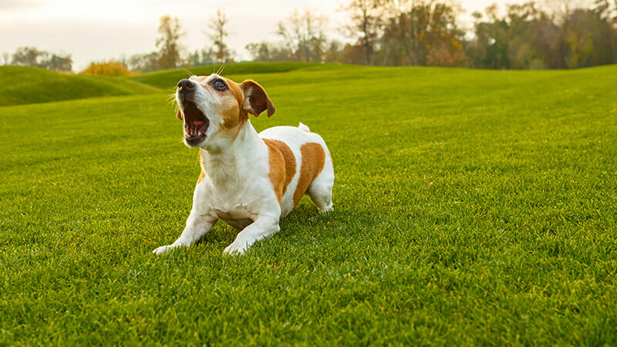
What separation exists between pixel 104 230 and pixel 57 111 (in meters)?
18.8

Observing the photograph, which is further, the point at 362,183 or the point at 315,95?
the point at 315,95

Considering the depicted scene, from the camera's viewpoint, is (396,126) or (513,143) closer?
(513,143)

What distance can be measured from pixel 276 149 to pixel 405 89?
1903 cm

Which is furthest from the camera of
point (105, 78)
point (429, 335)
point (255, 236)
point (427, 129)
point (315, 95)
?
point (105, 78)

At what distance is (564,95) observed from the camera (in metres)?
15.3

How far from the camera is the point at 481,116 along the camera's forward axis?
472 inches

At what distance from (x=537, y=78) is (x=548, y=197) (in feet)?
80.1

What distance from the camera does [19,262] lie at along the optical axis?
3.39m

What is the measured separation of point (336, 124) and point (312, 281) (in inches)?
403

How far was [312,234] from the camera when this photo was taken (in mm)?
3865

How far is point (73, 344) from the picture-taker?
2268 millimetres

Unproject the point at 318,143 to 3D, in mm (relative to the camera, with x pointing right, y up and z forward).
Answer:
(112, 329, 4953)

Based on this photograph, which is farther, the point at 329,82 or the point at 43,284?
the point at 329,82

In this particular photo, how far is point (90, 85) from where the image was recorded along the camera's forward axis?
34.2 m

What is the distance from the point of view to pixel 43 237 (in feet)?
13.3

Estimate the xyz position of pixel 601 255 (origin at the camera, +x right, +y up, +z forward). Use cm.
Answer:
(190, -53, 298)

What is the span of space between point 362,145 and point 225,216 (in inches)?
222

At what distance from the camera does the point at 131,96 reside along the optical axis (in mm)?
28000

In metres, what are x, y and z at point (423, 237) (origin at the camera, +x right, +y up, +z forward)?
(0.90, -0.49, 3.57)

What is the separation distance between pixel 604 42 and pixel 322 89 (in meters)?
65.5

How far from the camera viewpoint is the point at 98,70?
54469 millimetres

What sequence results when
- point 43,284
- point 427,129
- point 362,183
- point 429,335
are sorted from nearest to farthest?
point 429,335, point 43,284, point 362,183, point 427,129
